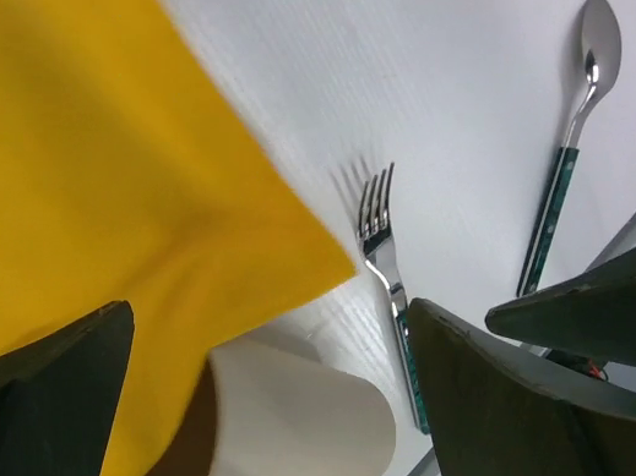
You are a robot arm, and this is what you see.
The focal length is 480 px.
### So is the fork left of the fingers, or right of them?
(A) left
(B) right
B

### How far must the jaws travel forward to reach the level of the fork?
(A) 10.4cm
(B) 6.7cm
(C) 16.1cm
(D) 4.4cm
A

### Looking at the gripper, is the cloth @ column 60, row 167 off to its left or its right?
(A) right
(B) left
B

